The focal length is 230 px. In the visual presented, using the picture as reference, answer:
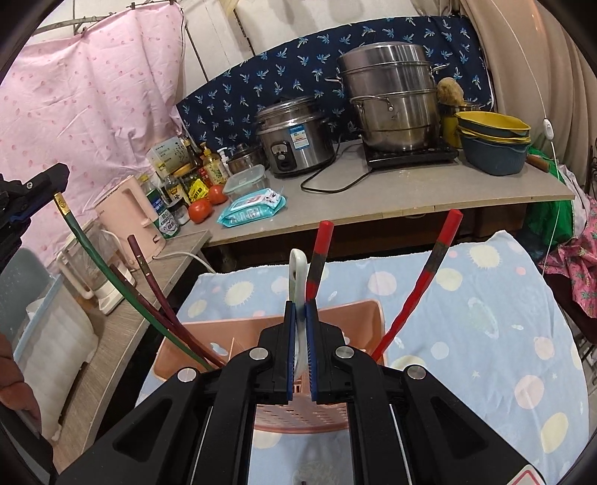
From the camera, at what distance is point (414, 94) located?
1.489 ft

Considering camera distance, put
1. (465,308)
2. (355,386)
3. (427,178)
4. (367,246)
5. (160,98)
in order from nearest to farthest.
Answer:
(355,386), (465,308), (427,178), (367,246), (160,98)

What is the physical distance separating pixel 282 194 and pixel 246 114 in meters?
0.56

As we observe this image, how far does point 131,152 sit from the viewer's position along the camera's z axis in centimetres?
73.1

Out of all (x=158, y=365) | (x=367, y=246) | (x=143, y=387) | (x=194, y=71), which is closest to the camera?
(x=158, y=365)

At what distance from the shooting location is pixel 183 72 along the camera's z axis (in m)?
0.84

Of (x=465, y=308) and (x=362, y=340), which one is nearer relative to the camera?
(x=362, y=340)

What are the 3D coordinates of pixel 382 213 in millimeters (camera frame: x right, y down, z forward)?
(171, -77, 457)

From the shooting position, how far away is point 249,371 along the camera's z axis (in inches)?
2.68

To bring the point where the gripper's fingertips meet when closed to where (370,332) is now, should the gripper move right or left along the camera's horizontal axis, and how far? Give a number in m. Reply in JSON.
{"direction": "right", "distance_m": 0.054}

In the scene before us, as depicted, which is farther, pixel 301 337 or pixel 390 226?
pixel 390 226

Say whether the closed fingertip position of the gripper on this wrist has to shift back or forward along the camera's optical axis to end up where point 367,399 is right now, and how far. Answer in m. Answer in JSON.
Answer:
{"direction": "back", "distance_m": 0.075}

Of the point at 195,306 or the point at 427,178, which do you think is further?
the point at 427,178

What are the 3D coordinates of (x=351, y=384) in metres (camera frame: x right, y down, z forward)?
(0.017, 0.044, 0.067)

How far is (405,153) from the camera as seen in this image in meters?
0.56

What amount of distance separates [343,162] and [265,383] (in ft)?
2.58

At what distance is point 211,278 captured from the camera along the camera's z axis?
19.69 inches

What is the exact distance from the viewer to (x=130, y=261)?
552 millimetres

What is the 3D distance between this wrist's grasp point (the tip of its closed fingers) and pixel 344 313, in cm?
4.8

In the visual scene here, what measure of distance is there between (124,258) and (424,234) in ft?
2.86

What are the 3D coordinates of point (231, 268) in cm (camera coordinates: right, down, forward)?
(-22.9, 5.7, 74.8)

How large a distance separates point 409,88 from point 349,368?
25.79 inches

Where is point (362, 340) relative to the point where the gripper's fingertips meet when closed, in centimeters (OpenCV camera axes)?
(5.1, 3.8, 5.0)

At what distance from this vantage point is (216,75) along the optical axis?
0.87 m

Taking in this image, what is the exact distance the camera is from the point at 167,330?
172mm

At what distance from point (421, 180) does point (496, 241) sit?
0.26 m

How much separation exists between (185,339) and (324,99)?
979mm
